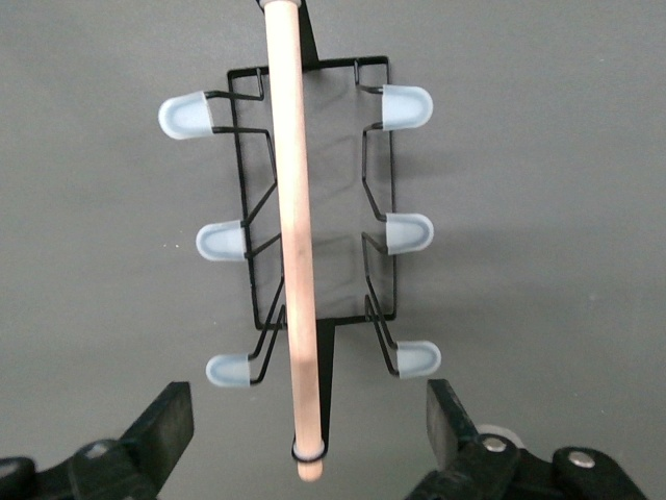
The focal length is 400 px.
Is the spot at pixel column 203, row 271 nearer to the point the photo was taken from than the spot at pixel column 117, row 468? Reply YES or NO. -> NO.
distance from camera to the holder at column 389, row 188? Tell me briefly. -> Approximately 13.8 inches.
